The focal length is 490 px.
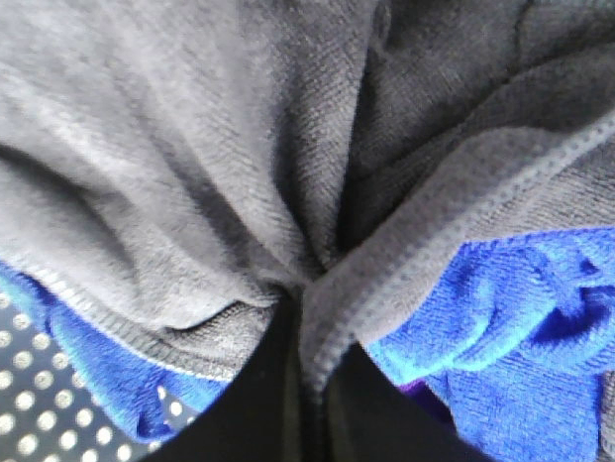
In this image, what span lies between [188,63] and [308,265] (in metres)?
0.06

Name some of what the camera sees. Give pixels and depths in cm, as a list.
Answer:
- towel (237, 142): 9.9 cm
- blue cloth (524, 319): 14.4 cm

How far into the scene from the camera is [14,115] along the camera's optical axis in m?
0.09

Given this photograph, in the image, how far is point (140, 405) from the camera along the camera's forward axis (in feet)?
0.59

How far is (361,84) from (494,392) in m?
0.12

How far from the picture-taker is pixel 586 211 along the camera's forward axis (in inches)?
4.90

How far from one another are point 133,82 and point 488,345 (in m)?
0.12

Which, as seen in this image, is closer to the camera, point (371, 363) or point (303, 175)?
point (371, 363)

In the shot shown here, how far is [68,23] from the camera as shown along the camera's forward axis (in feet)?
0.27

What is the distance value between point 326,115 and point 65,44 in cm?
5.4

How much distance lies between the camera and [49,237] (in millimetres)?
120

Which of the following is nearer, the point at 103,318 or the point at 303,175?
the point at 303,175

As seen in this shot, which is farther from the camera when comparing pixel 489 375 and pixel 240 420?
pixel 489 375

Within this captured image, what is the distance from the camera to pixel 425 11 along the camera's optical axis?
11.5 centimetres

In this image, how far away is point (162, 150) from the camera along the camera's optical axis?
10.3 centimetres

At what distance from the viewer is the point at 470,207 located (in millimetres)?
85

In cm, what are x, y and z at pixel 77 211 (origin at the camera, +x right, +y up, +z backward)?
(-5.8, 0.5, -12.3)

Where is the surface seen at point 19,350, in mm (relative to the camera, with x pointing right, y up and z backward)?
(-98, -41, -170)
